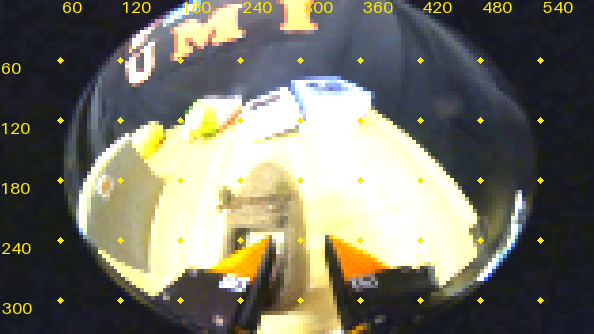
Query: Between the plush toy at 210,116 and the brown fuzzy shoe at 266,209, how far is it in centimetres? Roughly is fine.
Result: 38 cm.
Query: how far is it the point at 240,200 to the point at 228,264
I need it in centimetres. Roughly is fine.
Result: 8 cm.
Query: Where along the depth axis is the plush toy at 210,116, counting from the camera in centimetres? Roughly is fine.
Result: 38 cm.
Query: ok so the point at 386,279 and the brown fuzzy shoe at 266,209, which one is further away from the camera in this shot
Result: The brown fuzzy shoe at 266,209.
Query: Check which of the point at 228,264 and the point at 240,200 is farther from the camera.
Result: The point at 240,200.
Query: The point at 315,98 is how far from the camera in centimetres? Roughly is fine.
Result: 31 cm.
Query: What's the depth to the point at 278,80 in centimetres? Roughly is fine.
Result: 60 cm.
